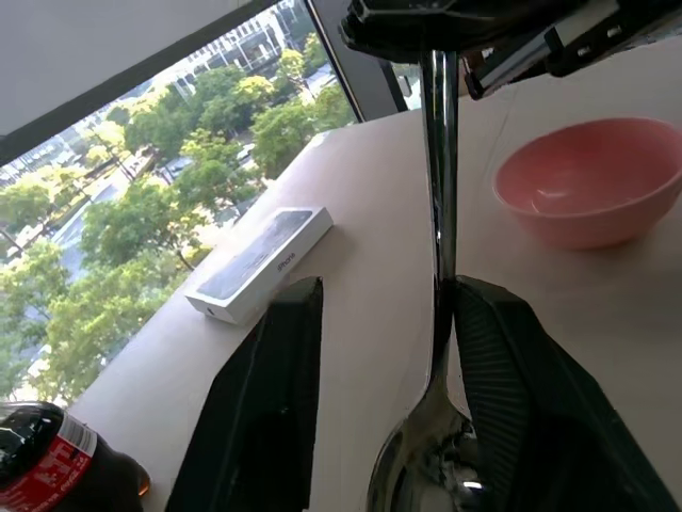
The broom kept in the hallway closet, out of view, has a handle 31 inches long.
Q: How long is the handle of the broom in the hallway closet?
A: 31 inches.
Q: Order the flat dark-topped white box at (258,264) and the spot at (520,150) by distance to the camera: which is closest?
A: the spot at (520,150)
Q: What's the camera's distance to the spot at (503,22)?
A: approx. 9.1 cm
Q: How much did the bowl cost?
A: Can't tell from the photo.
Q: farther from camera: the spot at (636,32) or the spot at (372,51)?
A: the spot at (636,32)
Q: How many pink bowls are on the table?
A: There is one pink bowl on the table.
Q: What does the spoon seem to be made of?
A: It seems to be made of shiny metal.
